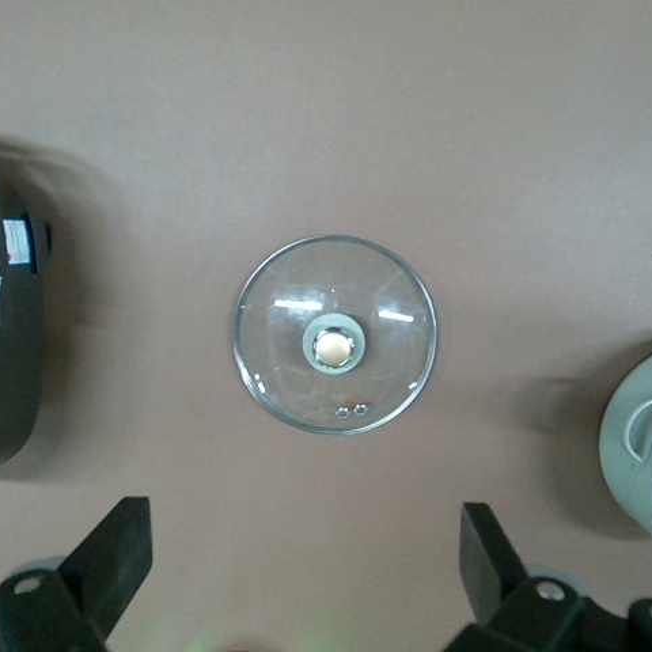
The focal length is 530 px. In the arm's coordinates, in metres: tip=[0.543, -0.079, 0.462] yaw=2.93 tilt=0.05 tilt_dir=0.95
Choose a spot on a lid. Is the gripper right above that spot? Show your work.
Lid: pixel (337, 329)
Spot straight below the gripper: (338, 337)
Error right in the picture ~ -0.001 m
Error up in the picture ~ 0.007 m
Picture right, in the arm's axes = (cos(yaw), sin(yaw)) = (cos(2.93), sin(2.93)) = (-0.978, 0.210)
Picture up, in the arm's axes = (-sin(yaw), cos(yaw)) = (-0.210, -0.978)
Move = error right * picture right + error up * picture up = -0.001 * (-0.978, 0.210) + 0.007 * (-0.210, -0.978) = (0.000, -0.007) m
Target = tip + move = (0.543, -0.079) + (0.000, -0.007) = (0.543, -0.086) m
Distance to move = sqrt(0.000**2 + (-0.007)**2) = 0.007 m
Lined up (within 0.02 m)? 0.007 < 0.02, so yes
